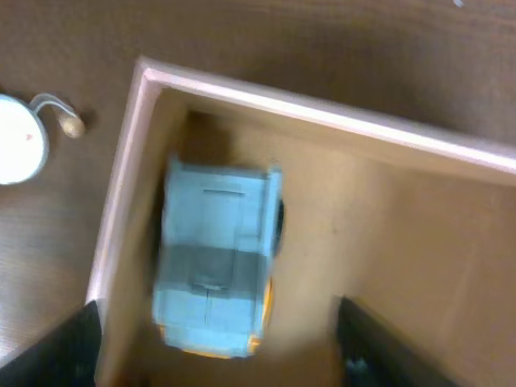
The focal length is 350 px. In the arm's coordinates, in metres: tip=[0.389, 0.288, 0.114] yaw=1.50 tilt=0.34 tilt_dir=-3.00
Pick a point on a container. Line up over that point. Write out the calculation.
Container: pixel (404, 191)
Spot straight below the gripper: (218, 263)
Error right in the picture ≈ 0.103 m
Error up in the picture ≈ 0.024 m
Picture right, in the arm's axes = (cos(yaw), sin(yaw)) = (cos(1.50), sin(1.50)) = (0.071, 0.997)
Picture up, in the arm's axes = (-sin(yaw), cos(yaw)) = (-0.997, 0.071)
Move = error right × picture right + error up × picture up = 0.103 × (0.071, 0.997) + 0.024 × (-0.997, 0.071) = (-0.017, 0.104) m
Goal = tip + move = (0.389, 0.288) + (-0.017, 0.104) = (0.372, 0.392) m
Distance to move = √((-0.017)² + 0.104²) = 0.105 m
Lined up before the move (within 0.02 m)? 0.105 ≥ 0.02, so no
